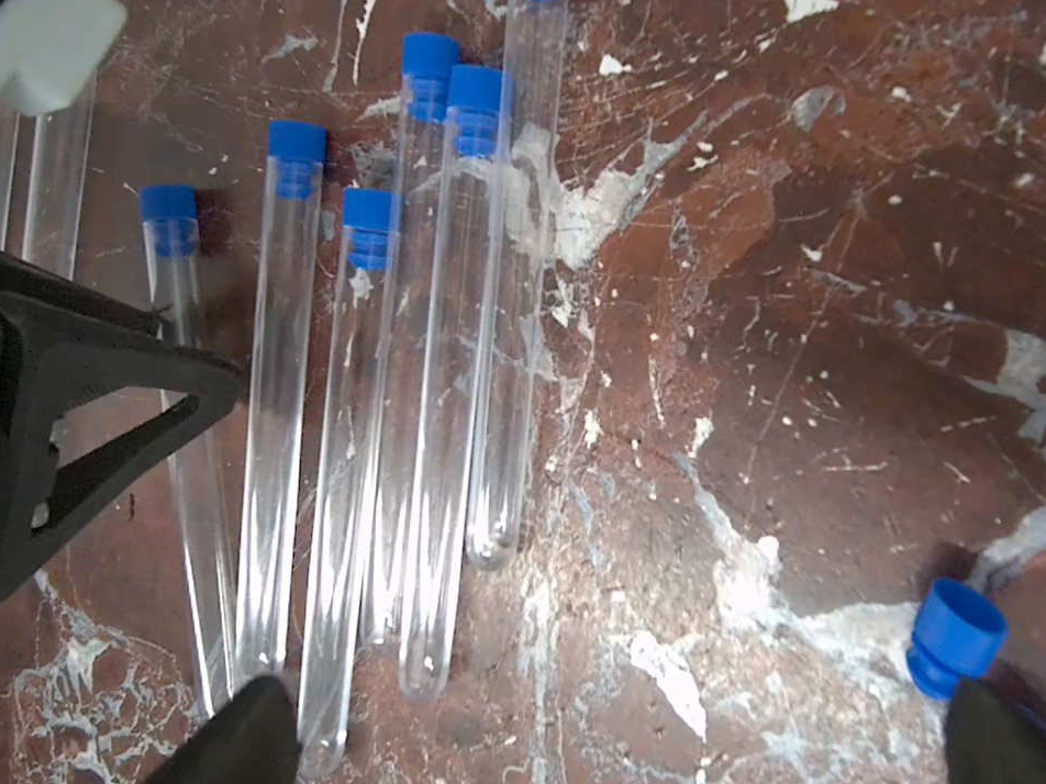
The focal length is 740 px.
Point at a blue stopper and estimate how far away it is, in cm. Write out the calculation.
Position in the image: (957, 636)
Edges: (925, 694), (978, 592)
Size in pixels = sqrt((978 - 925)**2 + (694 - 592)**2) = 115 px
True size ~ 2.3 cm
Distance = focal length * true size / size in pixels = 740 * 2.3 / 115 = 14.8 cm
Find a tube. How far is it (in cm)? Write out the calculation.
Position in the image: (370, 206)
Edges: (320, 776), (370, 189)
Size in pixels = sqrt((370 - 320)**2 + (776 - 189)**2) = 589 px
True size ~ 16.6 cm
Distance = focal length * true size / size in pixels = 740 * 16.6 / 589 = 20.9 cm
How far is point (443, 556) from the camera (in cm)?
20.7
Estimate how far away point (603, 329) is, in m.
0.192
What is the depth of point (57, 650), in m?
0.270
